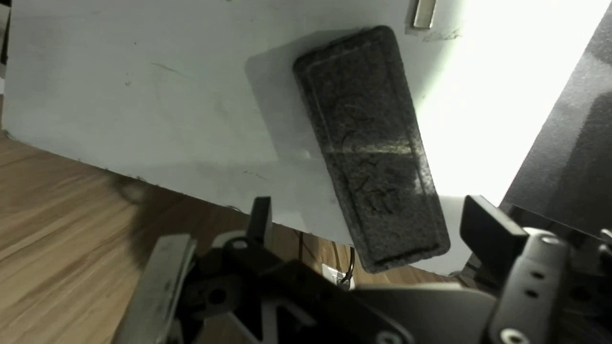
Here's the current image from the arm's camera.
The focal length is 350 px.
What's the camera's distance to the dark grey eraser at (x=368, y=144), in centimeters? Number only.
19.7
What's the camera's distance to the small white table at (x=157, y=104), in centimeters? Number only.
20.9
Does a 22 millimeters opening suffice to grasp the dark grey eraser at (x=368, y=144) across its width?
no
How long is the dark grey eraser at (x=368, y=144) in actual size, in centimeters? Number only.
13.5
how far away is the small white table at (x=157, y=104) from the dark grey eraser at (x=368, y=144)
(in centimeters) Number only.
12.7
